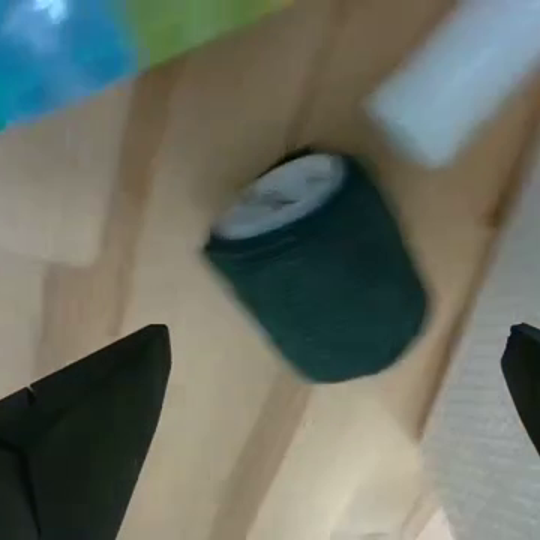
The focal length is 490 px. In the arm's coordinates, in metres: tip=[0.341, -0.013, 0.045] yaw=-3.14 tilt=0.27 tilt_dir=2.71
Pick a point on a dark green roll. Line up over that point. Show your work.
Dark green roll: pixel (320, 285)
Where the gripper would land: (327, 309)
Error right in the image: about -0.002 m
Error up in the image: about 0.007 m
Image right, in the arm's axes = (cos(yaw), sin(yaw)) = (cos(-3.14), sin(-3.14)) = (-1.000, -0.002)
Image up, in the arm's axes = (-sin(yaw), cos(yaw)) = (0.002, -1.000)
Move = error right * image right + error up * image up = -0.002 * (-1.000, -0.002) + 0.007 * (0.002, -1.000) = (0.002, -0.007) m
Target = tip + move = (0.341, -0.013) + (0.002, -0.007) = (0.343, -0.020) m
Distance to move = sqrt(0.002^2 + (-0.007)^2) = 0.007 m
Lined up before moving (within 0.02 m)? 0.007 < 0.02, so yes
